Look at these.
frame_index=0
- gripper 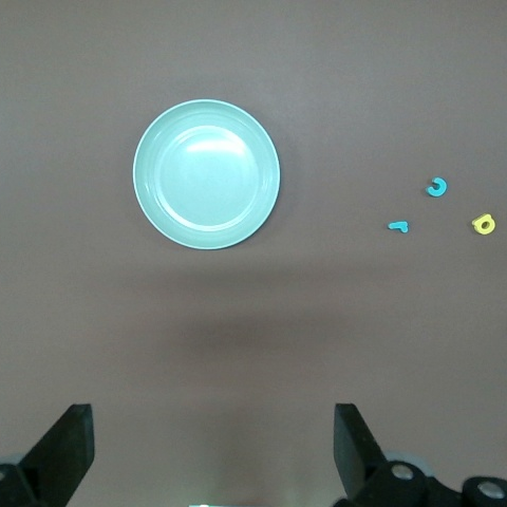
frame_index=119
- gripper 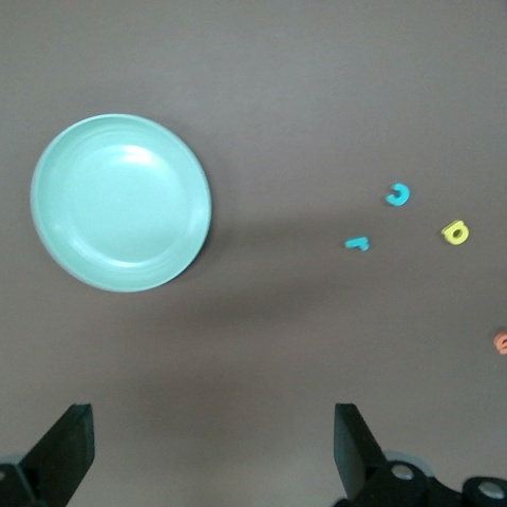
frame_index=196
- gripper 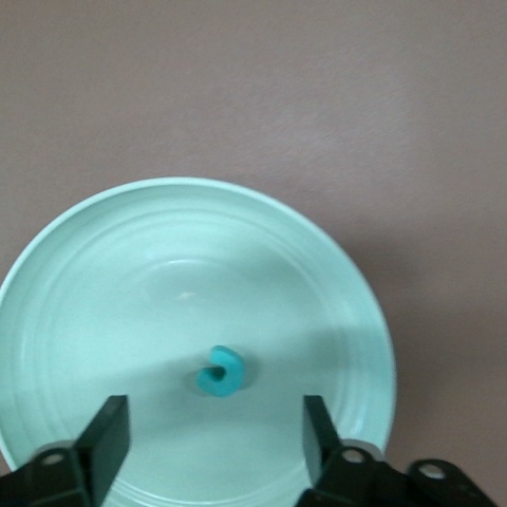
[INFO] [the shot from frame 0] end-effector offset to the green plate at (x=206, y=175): 1.5 inches to the left, 5.6 inches up, 16.3 inches forward
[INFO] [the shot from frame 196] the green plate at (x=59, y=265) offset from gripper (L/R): 3.1 inches to the left
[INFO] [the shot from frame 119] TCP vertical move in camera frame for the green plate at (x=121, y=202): up
